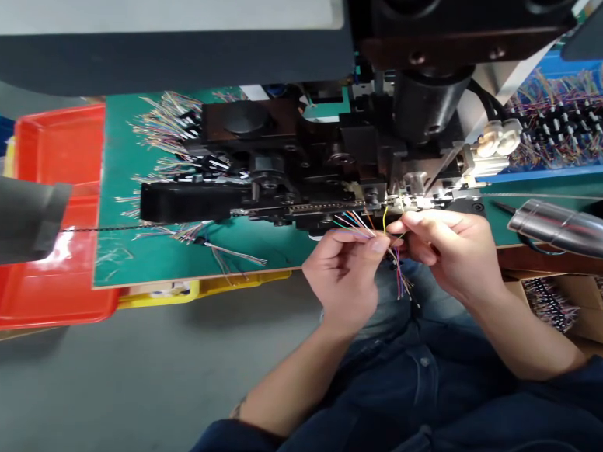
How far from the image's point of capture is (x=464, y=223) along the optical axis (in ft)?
0.630

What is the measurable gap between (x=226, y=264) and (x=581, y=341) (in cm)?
125.1

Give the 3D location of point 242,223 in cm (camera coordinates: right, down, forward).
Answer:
(-7.5, -0.3, 38.5)

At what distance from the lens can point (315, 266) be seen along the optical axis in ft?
0.776

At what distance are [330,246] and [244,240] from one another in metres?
0.174

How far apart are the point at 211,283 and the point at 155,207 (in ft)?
1.530

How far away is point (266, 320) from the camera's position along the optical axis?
108.0 centimetres

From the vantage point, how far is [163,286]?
604mm

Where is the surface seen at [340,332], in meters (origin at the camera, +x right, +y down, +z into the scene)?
(0.038, 0.139, 0.241)

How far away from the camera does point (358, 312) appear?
223 mm

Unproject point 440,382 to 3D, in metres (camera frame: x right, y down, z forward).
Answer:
(0.166, 0.259, 0.263)

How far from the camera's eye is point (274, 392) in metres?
0.290

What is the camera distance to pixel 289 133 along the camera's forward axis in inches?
5.34

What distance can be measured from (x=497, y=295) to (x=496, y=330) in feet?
0.250

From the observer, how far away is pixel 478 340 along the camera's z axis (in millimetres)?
297

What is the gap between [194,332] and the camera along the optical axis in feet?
4.067

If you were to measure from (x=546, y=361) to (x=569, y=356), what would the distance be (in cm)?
3.4
